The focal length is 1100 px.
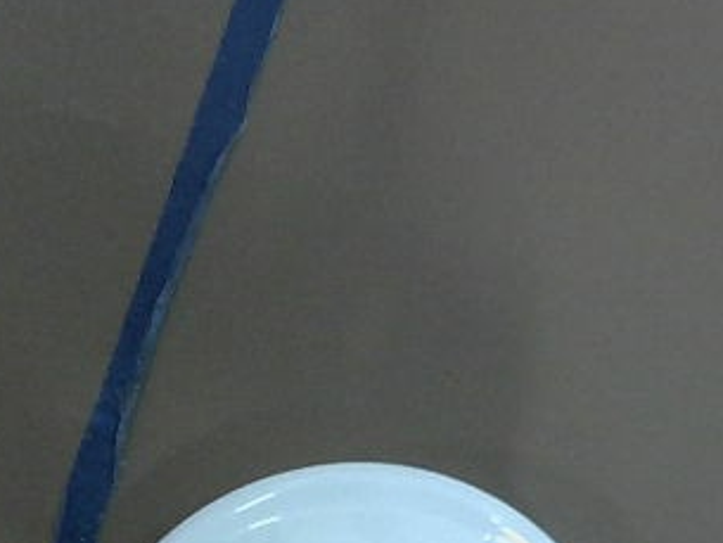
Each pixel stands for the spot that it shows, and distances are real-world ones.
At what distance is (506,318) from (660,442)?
0.04 m

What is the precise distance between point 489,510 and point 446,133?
7.7 cm

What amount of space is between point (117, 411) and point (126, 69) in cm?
6.9

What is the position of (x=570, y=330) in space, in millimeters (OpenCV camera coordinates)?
(43, 12, 222)

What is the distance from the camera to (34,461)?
0.734 ft

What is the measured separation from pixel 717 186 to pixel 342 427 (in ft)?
0.30

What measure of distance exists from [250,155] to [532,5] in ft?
0.22

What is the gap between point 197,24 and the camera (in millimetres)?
228

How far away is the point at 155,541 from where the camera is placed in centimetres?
22.2

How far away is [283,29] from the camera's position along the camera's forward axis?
0.748 ft

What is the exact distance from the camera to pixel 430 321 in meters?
0.22

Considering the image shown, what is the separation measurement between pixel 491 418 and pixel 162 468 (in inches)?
2.65

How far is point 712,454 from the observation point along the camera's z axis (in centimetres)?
22.1

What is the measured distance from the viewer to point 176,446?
0.733ft

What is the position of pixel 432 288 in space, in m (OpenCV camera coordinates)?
(0.015, 0.003, 0.223)

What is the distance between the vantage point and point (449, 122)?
225 mm

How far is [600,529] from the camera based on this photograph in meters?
0.22

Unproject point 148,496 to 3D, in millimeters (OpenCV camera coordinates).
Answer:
(-43, 46, 223)
